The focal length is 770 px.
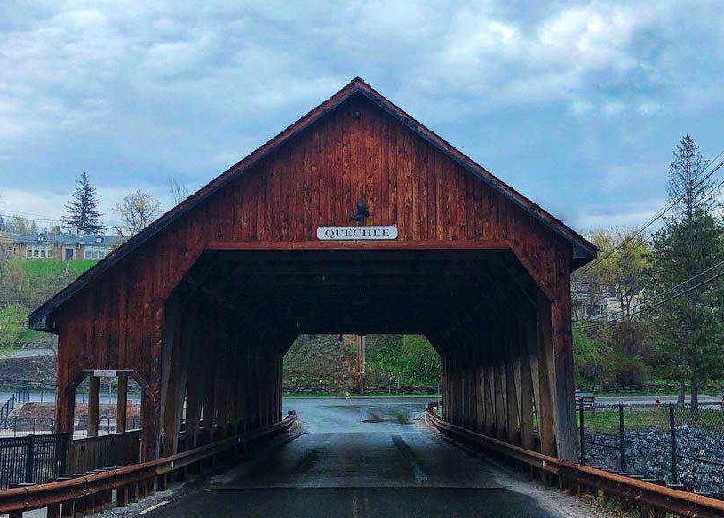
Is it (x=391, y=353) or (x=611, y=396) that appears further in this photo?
(x=391, y=353)

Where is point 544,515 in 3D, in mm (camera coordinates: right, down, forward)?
(2876, 4034, 12087)

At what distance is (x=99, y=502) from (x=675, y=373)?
44.1 m

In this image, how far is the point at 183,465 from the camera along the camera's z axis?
1718cm

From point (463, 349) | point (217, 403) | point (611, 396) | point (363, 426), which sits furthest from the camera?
point (611, 396)

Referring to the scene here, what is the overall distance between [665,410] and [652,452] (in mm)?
7744

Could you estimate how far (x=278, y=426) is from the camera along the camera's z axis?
3435 cm

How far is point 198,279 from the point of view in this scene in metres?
17.7

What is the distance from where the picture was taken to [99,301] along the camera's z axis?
1673cm

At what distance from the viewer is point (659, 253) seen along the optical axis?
2000 inches

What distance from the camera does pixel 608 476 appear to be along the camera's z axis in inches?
489

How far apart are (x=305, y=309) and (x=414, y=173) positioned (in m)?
13.4

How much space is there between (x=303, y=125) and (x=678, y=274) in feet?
128

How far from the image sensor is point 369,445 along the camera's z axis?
93.7 feet

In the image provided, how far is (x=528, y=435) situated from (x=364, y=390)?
1970 inches

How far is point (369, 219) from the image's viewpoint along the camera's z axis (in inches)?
645

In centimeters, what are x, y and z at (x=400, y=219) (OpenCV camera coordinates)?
(81, -85, 1638)

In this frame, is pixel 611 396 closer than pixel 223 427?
No

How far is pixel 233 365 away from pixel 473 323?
812 cm

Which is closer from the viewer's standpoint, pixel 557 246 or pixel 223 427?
pixel 557 246

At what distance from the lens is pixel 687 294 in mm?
48337

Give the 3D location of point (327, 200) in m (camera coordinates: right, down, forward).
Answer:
(-0.74, -1.26, 16.48)

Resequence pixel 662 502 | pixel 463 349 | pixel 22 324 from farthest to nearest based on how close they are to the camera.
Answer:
1. pixel 22 324
2. pixel 463 349
3. pixel 662 502
